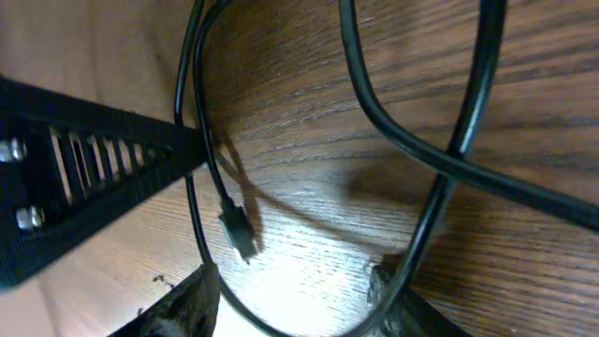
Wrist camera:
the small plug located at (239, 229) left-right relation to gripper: left
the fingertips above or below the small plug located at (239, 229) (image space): below
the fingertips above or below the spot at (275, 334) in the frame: above
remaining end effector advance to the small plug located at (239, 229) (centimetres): 3.9
